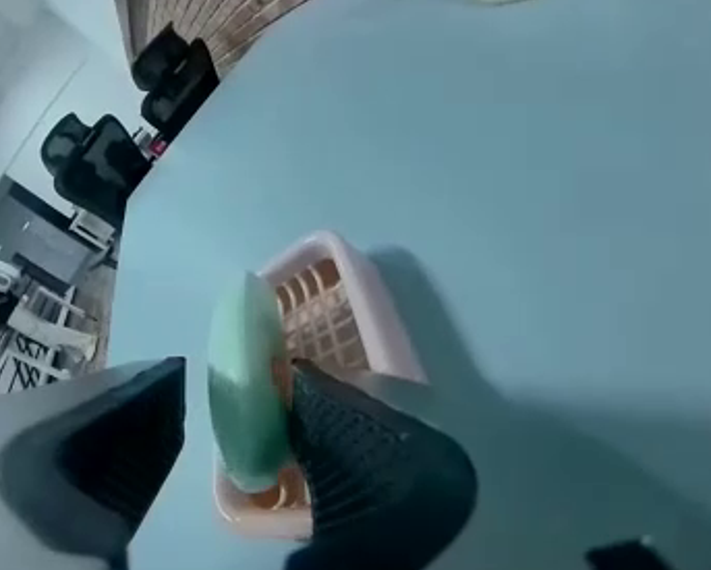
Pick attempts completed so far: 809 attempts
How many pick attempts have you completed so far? I have completed 809 pick attempts so far.
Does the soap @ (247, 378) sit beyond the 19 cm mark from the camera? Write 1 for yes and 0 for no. 0
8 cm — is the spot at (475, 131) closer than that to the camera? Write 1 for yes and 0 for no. 0
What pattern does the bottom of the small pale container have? It has a grid-like lattice with openings in it.
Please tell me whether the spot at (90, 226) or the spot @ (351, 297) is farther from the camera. the spot at (90, 226)
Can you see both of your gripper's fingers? Yes, both are visible.
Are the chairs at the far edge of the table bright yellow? No, the chairs there are black.
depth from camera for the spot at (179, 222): roughly 38.6 cm
